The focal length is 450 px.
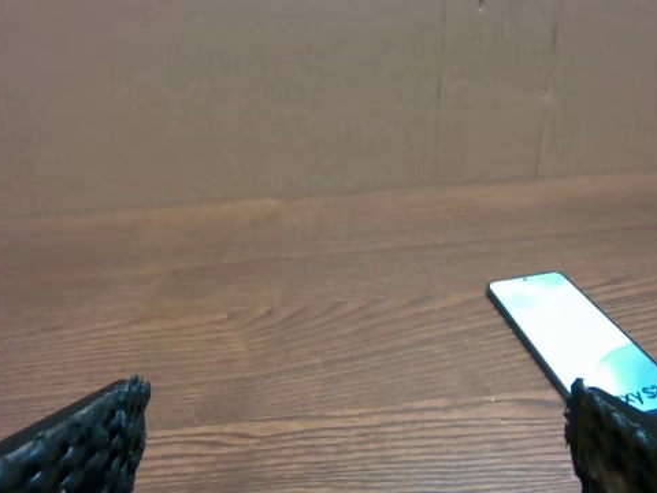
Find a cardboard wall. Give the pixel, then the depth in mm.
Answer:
(330, 95), 568 mm

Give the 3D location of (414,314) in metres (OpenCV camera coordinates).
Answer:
(0.075, 0.059, 0.383)

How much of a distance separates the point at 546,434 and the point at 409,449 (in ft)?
0.287

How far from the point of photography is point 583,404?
8.5 centimetres

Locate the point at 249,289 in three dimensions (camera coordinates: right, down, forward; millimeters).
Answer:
(-75, 42, 436)

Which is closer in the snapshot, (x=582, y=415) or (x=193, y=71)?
(x=582, y=415)

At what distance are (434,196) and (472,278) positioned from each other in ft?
0.648

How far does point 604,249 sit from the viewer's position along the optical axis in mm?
443

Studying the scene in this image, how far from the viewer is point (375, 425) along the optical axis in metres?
0.289

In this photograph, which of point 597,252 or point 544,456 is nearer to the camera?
point 544,456

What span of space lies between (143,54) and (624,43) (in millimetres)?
602

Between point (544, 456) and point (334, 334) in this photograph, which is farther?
point (334, 334)

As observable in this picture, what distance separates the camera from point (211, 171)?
61.1 cm

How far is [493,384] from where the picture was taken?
30.8 cm

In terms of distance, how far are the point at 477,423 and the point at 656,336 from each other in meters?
0.175

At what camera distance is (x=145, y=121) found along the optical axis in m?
0.581

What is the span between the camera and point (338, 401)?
30.9cm

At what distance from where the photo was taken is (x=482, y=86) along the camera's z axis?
0.565m
